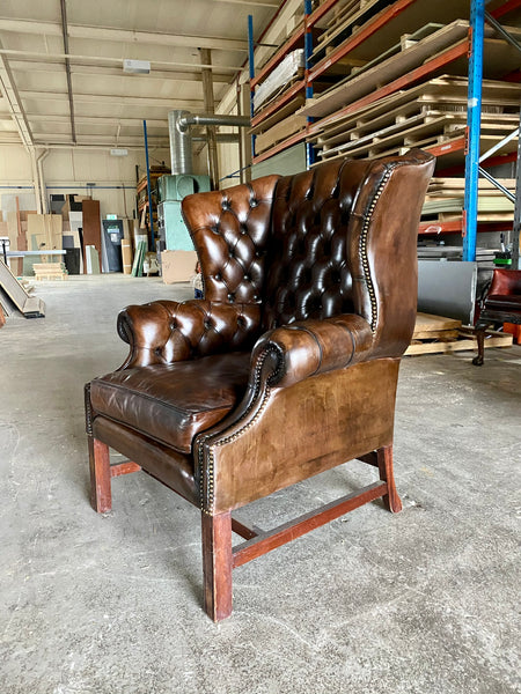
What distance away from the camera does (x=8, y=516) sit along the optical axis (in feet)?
5.24

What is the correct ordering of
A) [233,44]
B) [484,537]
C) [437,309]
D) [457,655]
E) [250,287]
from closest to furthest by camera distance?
[457,655]
[484,537]
[250,287]
[437,309]
[233,44]

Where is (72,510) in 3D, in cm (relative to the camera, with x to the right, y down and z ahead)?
(-61, 53, 163)

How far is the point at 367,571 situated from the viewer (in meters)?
1.26

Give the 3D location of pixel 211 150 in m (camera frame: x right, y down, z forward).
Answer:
(-1.01, -4.01, 10.20)

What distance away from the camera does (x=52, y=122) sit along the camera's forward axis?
44.4 ft

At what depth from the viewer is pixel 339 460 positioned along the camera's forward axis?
4.44 ft

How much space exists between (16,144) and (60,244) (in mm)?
3391

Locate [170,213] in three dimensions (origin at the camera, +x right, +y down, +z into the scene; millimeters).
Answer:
(-1779, -2652, 9891)

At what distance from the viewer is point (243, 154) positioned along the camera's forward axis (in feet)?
33.4

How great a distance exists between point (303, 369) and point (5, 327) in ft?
17.4

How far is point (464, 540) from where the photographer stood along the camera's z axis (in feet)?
4.55

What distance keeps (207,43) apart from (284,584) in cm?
971

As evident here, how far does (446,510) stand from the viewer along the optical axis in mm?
1549

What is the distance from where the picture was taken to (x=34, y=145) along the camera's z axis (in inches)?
595

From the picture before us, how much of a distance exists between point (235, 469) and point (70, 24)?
30.7 feet

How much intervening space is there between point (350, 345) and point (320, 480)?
758 mm

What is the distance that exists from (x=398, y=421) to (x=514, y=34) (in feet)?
10.8

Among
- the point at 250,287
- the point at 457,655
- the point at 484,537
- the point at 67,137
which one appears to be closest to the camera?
the point at 457,655

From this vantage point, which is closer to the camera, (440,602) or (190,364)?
(440,602)

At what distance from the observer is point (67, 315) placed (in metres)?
6.31

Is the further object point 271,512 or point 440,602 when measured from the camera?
point 271,512

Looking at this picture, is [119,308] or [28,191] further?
[28,191]
